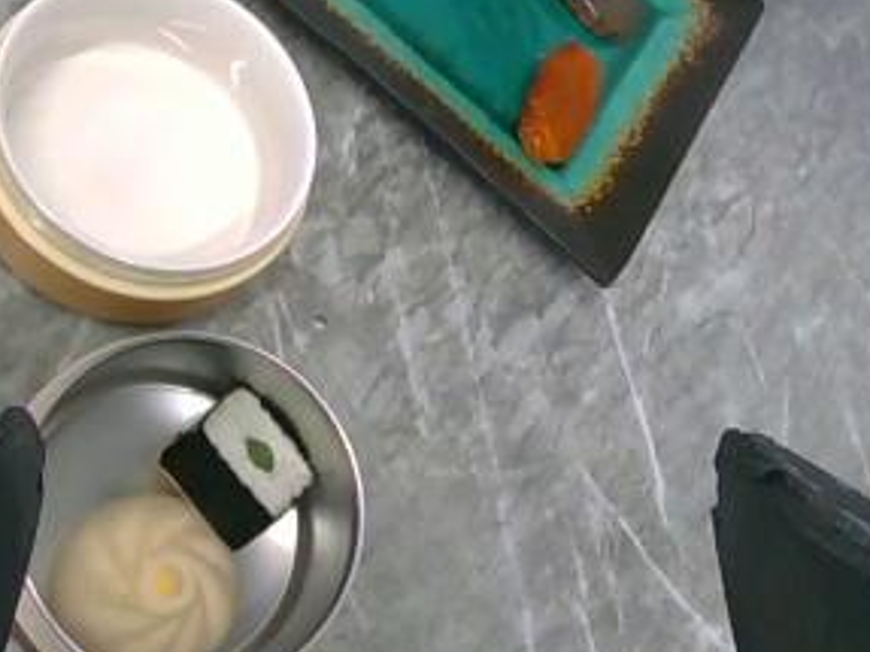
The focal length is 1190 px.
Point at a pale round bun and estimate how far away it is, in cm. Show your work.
Location: (143, 577)
Edge pixels: (84, 651), (207, 529)
Span in pixels = √((207 - 84)² + (651 - 529)²) = 173 px
True span ≈ 5.0 cm
Depth = focal length · true span / span in pixels = 1190 · 5.0 / 173 = 34.4 cm
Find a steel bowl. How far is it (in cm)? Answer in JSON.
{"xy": [110, 410], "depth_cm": 39.2}
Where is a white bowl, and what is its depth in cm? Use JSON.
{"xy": [153, 107], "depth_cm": 43.1}
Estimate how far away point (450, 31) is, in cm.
51.6
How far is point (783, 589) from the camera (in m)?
0.121
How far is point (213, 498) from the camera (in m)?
0.372
